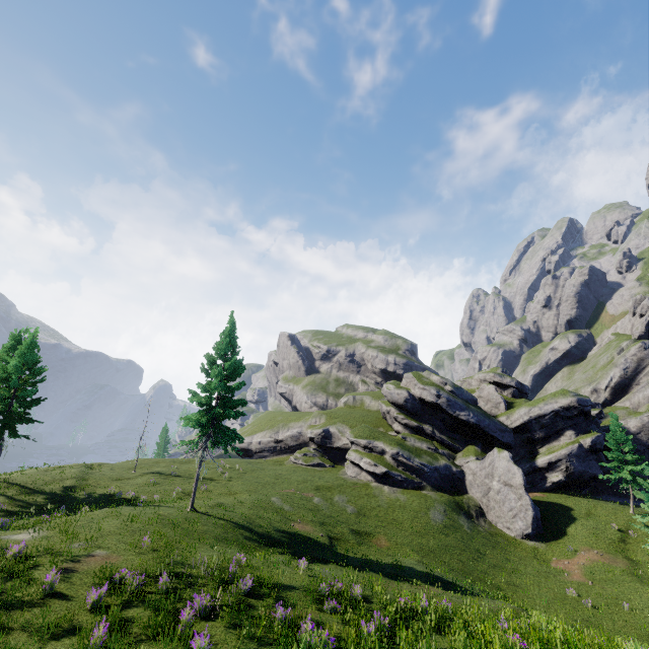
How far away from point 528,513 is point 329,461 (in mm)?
25088

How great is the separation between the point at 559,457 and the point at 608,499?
32.8 feet

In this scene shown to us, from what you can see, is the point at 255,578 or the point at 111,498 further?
the point at 111,498

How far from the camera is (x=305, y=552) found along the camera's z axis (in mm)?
22203

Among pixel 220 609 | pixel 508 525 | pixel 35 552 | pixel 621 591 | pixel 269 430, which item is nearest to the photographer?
pixel 220 609

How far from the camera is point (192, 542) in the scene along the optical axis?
732 inches

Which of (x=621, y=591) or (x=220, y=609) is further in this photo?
(x=621, y=591)

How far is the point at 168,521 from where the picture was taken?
67.5 feet

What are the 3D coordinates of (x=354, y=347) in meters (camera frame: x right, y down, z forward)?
(7.31, 5.58, 79.31)

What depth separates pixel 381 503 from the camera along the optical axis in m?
35.5

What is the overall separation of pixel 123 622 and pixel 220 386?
51.7 feet

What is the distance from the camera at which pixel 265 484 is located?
118ft

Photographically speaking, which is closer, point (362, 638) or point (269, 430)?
point (362, 638)

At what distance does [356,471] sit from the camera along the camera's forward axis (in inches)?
1681

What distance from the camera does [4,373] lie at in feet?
89.1

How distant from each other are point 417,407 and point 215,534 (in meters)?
34.6

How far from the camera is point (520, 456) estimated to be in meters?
45.3

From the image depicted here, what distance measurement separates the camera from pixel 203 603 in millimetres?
11516

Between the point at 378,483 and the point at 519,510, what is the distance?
1543 cm

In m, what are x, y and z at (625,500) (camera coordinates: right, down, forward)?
(39.44, 23.08, 42.56)

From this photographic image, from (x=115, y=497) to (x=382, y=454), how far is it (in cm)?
2978

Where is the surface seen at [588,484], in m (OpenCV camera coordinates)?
(36.20, 21.89, 44.47)

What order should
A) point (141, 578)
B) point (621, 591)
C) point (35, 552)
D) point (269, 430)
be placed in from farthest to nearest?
point (269, 430) → point (621, 591) → point (35, 552) → point (141, 578)
